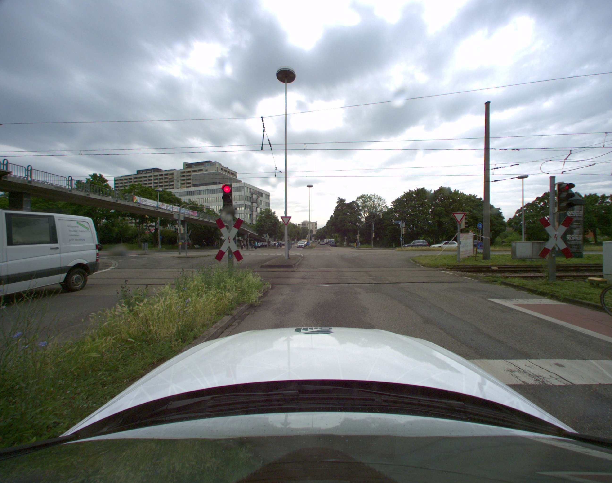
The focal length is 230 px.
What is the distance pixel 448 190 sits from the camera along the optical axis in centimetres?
5241

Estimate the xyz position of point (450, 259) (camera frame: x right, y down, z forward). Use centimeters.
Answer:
(998, 123, 1563)

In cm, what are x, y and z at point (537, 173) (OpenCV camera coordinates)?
(1376, -402, 1332)

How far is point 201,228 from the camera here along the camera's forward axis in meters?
52.3

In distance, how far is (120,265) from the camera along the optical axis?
15200mm

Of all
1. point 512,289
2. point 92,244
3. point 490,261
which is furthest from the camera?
point 490,261

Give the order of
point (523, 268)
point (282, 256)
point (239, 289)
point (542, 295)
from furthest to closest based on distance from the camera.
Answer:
point (282, 256) → point (523, 268) → point (542, 295) → point (239, 289)

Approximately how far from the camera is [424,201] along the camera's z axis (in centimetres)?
5203

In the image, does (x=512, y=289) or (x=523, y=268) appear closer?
(x=512, y=289)

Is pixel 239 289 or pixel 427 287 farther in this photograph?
pixel 427 287

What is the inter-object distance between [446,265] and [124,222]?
72.6 metres

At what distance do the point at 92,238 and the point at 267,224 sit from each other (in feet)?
142

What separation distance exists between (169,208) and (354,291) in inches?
1318

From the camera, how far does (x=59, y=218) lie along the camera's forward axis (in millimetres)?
6791

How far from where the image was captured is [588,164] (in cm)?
1147

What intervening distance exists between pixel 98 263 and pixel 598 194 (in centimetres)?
8925

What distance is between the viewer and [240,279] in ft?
19.2

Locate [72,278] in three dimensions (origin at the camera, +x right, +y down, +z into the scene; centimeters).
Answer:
(-704, 109, 708)

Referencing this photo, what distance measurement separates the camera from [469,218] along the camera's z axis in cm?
4896

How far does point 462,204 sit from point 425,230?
951 centimetres

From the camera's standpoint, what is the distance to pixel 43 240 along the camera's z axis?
20.5ft

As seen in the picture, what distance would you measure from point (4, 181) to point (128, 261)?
8867 mm

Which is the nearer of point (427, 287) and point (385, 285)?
point (427, 287)
